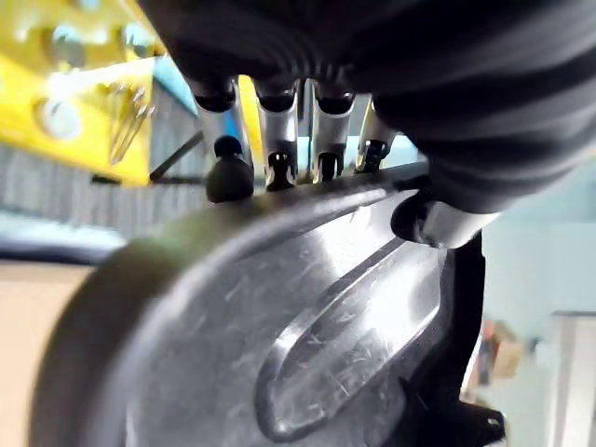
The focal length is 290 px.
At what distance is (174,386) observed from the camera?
0.146 metres

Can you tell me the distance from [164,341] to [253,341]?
0.193 ft

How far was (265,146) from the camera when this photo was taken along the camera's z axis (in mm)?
143

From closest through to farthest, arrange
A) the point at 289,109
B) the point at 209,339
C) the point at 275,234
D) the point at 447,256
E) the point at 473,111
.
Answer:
the point at 473,111 < the point at 275,234 < the point at 289,109 < the point at 209,339 < the point at 447,256

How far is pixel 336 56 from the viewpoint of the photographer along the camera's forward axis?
2.52 inches

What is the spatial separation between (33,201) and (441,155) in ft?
3.772

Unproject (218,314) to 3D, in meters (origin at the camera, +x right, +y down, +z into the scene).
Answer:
(-0.047, 0.041, 0.161)

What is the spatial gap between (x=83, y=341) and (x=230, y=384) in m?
0.133

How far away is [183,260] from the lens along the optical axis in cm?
7.2

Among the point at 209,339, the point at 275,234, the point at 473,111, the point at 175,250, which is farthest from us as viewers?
the point at 209,339

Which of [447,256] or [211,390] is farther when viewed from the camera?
[447,256]

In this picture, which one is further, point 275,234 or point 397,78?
point 275,234

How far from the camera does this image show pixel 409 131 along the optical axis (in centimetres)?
6.6

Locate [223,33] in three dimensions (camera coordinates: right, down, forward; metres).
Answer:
(-0.018, -0.045, 0.064)

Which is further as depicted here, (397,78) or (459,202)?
(459,202)

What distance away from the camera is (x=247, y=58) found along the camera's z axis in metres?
0.074

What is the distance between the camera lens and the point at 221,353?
16.9 centimetres

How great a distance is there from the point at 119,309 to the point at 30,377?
0.388 metres

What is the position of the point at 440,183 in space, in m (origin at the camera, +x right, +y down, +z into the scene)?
(0.041, -0.017, 0.087)

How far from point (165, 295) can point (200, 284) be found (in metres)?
0.016

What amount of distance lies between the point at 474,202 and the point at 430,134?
3.2cm

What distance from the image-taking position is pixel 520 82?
0.151 ft

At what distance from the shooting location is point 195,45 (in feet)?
0.230
